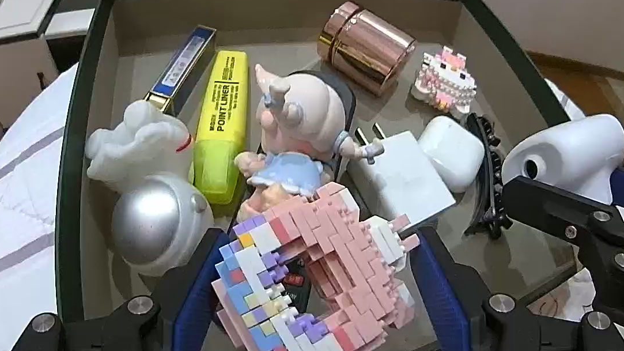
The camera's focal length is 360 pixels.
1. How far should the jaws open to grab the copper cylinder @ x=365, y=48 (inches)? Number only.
2.2
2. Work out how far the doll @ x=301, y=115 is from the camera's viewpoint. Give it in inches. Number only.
5.7
